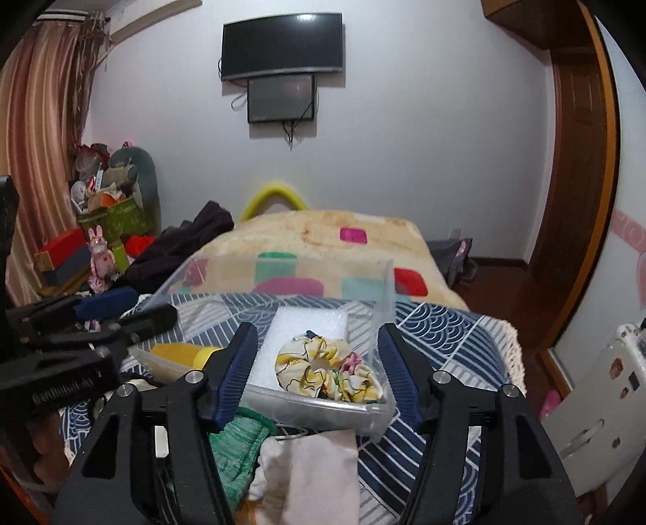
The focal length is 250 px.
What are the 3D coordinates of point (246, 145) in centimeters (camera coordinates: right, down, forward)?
(-43.0, -76.5, 137.6)

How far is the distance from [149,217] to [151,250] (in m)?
0.960

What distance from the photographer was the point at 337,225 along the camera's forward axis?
0.824m

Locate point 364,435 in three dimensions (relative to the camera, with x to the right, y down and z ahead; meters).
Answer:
(0.039, 0.135, 0.168)

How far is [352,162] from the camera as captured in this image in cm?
141.6

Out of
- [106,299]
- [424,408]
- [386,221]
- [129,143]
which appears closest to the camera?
[424,408]

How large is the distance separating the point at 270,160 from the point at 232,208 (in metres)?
0.420

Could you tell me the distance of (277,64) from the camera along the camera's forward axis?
1.059 m

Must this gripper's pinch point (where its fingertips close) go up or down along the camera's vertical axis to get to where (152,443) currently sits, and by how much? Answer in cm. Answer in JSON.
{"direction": "down", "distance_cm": 2.3}

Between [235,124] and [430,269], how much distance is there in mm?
1377

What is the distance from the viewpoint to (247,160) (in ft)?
4.670

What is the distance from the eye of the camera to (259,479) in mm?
128

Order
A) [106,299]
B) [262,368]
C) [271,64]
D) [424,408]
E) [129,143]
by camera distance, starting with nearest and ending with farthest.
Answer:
[424,408] → [106,299] → [262,368] → [271,64] → [129,143]

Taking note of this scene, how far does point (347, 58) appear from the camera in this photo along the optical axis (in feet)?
3.526

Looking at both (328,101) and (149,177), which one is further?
(149,177)

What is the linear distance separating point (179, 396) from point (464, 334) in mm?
277

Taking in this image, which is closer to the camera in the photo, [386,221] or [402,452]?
[402,452]

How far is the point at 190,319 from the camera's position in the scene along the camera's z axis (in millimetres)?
306

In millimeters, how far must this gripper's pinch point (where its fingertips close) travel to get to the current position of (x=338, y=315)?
124

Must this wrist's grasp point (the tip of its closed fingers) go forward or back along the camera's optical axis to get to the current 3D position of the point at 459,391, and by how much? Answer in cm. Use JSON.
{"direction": "back", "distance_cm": 6.2}

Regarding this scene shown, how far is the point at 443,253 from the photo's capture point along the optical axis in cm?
145.9

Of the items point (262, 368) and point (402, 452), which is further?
point (262, 368)

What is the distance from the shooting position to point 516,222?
1521mm

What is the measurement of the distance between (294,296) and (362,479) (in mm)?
217

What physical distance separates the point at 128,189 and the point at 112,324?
177.9 cm

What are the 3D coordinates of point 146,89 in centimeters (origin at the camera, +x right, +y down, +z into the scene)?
(-120.5, -127.6, 111.0)

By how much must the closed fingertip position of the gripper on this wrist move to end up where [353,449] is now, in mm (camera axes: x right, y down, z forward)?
(27, 98, 20)
